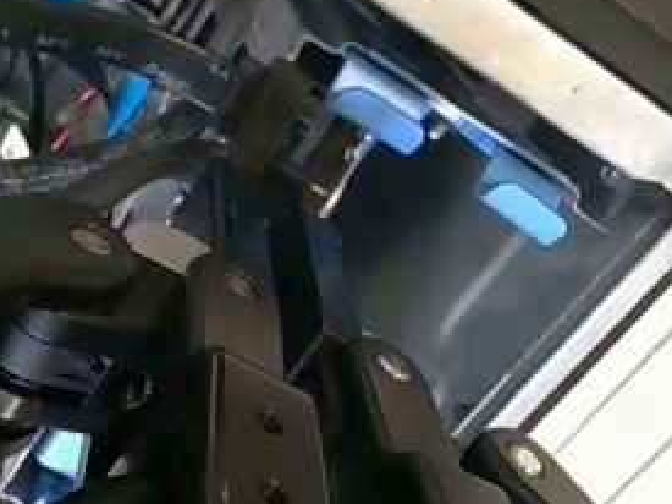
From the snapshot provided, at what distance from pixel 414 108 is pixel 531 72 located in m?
0.021

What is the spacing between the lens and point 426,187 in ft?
0.823

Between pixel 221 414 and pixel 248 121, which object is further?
pixel 248 121

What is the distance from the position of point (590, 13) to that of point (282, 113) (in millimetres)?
48

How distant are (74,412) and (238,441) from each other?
0.029 m

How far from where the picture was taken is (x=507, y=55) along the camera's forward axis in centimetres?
14.7

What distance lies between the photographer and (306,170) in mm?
171

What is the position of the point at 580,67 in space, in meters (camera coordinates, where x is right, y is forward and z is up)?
(0.036, 0.149, 0.027)

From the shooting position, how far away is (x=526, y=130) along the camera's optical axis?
0.556 feet

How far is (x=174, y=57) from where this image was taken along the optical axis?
0.131 m

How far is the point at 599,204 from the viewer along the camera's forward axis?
0.177 meters

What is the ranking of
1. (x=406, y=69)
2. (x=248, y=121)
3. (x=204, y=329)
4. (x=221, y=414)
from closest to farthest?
1. (x=221, y=414)
2. (x=204, y=329)
3. (x=248, y=121)
4. (x=406, y=69)

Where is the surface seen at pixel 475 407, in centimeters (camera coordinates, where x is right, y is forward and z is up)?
(2.7, 19.1, -3.0)

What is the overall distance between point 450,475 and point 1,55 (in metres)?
0.228

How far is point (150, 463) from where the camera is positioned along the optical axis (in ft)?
0.315

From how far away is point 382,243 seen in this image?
0.840 feet

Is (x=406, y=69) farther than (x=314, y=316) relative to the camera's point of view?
Yes
